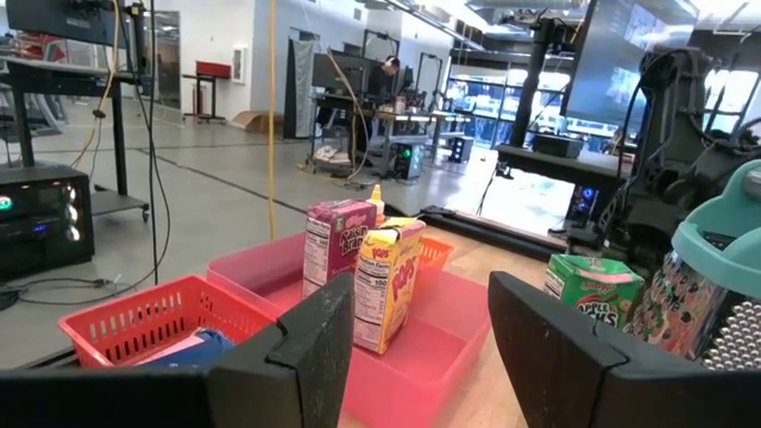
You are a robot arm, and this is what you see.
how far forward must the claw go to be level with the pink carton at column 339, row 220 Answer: 27.5 cm
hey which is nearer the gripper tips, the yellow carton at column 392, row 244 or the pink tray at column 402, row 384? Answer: The pink tray
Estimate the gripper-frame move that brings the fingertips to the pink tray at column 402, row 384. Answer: Right 0.2 cm, down 14.5 cm and forward 11.5 cm
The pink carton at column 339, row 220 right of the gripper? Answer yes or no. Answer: No
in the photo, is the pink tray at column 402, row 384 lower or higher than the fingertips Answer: Lower
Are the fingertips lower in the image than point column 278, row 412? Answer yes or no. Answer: No
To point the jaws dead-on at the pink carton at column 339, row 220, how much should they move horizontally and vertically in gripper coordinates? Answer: Left 5.7 cm and down 8.2 cm
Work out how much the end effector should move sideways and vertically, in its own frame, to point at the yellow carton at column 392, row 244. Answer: Left 0.3 cm and down 8.2 cm
